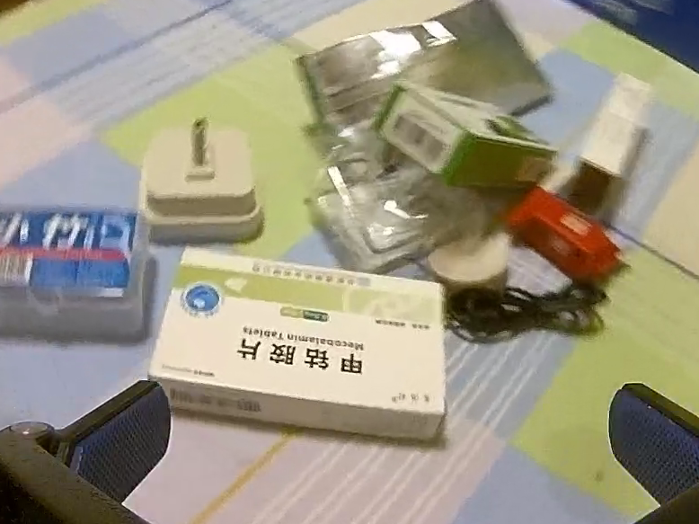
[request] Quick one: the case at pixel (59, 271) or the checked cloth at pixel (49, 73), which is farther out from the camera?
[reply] The checked cloth.
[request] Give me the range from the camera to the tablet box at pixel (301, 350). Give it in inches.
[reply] Approx. 10.7 in.
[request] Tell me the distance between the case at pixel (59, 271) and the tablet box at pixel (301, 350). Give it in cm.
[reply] Approx. 11.3 cm.
